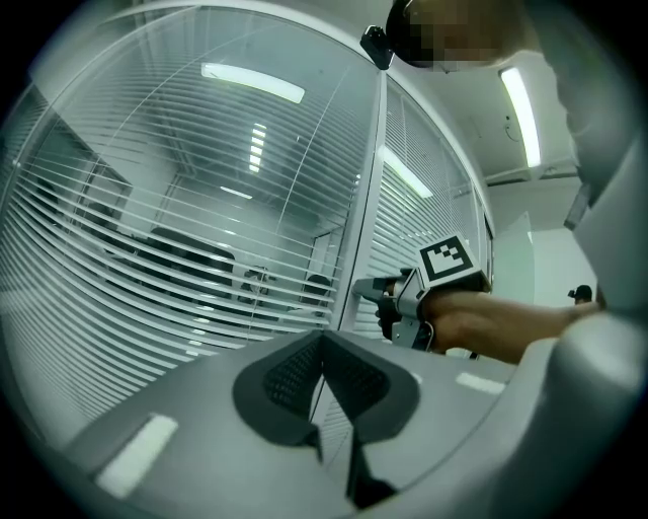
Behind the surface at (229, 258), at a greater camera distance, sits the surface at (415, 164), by 286 mm.
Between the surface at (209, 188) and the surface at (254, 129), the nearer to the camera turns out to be the surface at (209, 188).
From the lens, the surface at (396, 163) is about 443 mm away.
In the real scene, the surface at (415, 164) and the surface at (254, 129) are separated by 588 mm, point to point.
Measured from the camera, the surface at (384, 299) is 206 mm away.
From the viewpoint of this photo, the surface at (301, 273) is 282 mm away.
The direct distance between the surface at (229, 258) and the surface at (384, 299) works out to 245 mm.
